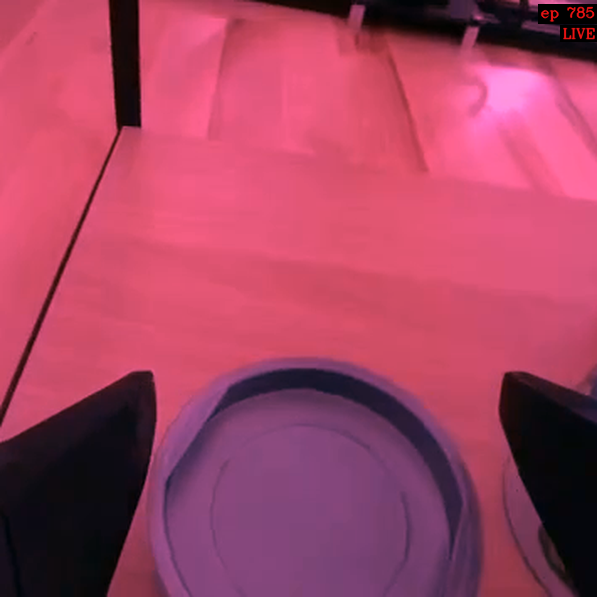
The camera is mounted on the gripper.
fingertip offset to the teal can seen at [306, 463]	0.7 cm to the left, 1.6 cm down, 0.2 cm back
